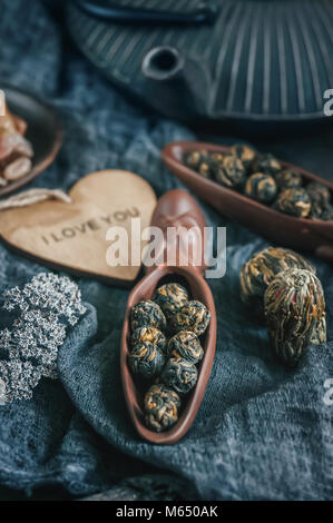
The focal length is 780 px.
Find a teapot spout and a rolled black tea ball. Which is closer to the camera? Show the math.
Teapot spout: pixel (169, 82), depth ≈ 42.0 cm
Rolled black tea ball: pixel (294, 313), depth ≈ 33.2 cm
Depths: 33.2 < 42.0
Closer: rolled black tea ball
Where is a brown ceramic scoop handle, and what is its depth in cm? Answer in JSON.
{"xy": [179, 232], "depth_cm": 37.2}
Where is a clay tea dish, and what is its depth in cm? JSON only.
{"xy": [145, 290], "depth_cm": 34.9}
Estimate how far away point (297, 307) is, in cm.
33.1
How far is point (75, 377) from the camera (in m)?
0.339
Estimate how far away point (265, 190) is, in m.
0.385
